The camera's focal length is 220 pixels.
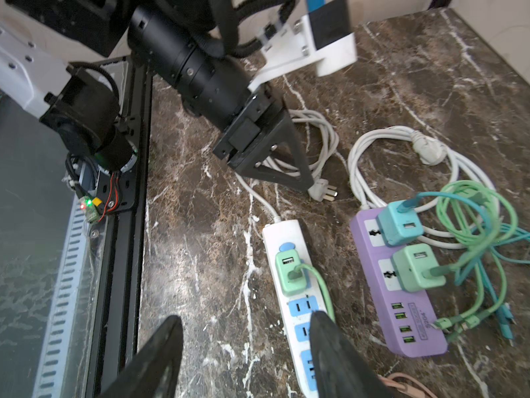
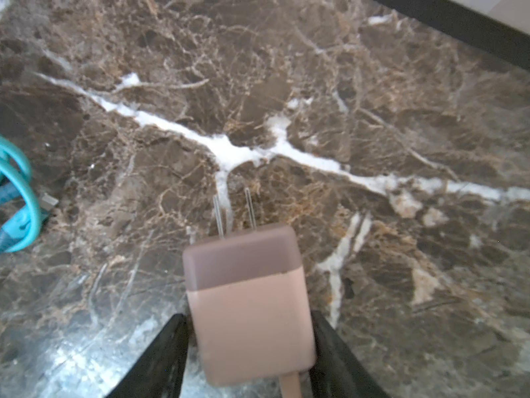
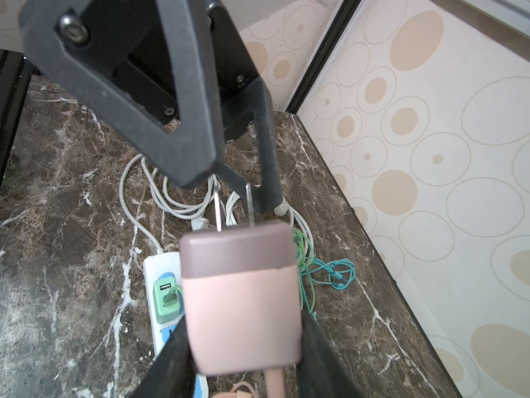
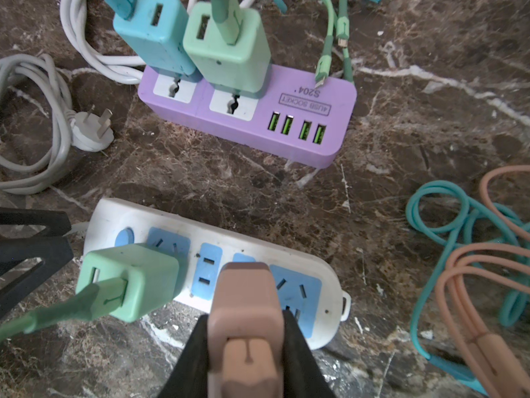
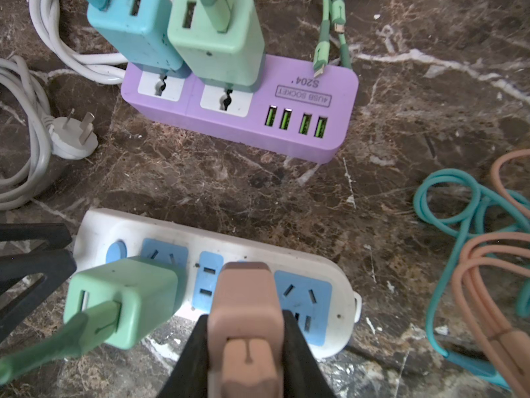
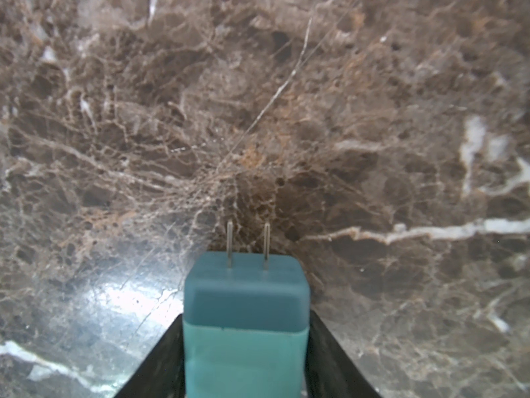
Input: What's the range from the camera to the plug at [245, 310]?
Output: 7.0 centimeters
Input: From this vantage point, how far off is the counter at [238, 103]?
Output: 8.3 centimeters
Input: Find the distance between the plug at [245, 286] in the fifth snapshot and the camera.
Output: 8.6 centimeters
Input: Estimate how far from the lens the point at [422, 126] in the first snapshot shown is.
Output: 41.0 centimeters
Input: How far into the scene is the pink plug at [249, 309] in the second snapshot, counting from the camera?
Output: 7.5 centimeters
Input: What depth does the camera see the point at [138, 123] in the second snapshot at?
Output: 10.1 centimeters
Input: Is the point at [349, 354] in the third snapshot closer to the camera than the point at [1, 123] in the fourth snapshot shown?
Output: no
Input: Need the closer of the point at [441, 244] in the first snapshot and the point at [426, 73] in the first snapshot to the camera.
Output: the point at [441, 244] in the first snapshot
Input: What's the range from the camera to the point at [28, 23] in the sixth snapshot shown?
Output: 7.5 centimeters
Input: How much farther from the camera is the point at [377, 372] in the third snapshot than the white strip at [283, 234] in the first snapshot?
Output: 10.0 centimeters
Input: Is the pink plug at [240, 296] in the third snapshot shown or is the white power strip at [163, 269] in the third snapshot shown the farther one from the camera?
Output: the white power strip
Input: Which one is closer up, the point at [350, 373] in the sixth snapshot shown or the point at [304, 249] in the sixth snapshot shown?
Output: the point at [350, 373] in the sixth snapshot shown
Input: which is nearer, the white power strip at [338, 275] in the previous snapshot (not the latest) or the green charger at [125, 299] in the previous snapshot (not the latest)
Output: the green charger
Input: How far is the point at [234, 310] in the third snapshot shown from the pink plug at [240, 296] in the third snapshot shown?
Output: 0.5 centimeters
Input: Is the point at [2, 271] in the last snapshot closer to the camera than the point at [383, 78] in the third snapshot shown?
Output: yes
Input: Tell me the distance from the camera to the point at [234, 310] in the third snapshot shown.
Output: 7.4 centimeters
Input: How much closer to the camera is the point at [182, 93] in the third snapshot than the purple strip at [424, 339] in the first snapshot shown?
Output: 19.0 centimeters
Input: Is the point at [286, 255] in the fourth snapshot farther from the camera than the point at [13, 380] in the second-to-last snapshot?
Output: no
